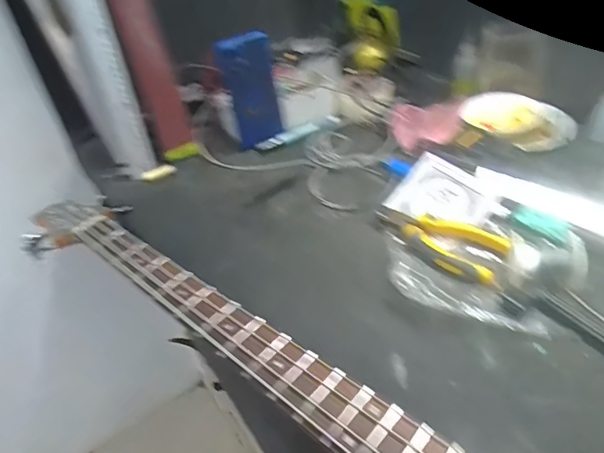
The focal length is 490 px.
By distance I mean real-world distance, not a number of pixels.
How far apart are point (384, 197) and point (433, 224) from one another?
0.083 m

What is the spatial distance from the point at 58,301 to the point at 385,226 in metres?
0.868

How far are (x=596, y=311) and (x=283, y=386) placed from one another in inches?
11.41

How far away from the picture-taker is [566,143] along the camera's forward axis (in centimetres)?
62.0

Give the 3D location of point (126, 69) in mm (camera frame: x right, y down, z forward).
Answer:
(-243, -217, 674)

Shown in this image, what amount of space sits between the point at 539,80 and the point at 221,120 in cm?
48.4

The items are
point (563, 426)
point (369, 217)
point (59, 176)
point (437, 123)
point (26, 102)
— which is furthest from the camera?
point (59, 176)

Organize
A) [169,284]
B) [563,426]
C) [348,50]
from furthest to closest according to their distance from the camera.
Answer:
[348,50], [169,284], [563,426]

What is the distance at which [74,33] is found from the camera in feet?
2.172

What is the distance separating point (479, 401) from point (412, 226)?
20.6cm

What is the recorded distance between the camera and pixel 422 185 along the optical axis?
596 millimetres

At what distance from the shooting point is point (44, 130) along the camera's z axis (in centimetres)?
107.1

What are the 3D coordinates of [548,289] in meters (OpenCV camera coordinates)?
(0.235, 0.060, 0.463)

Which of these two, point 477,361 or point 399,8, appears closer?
point 477,361

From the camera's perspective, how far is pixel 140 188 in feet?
2.364

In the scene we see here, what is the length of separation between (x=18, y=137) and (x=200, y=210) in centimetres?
56.9

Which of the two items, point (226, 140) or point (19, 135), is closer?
point (226, 140)

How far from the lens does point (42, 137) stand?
1082 mm

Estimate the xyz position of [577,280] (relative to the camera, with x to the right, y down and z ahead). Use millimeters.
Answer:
(252, 50, 446)

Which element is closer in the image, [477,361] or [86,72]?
[477,361]

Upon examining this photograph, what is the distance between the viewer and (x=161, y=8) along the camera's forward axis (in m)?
0.717

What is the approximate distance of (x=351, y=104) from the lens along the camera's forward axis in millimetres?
794

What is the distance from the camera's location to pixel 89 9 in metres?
0.649
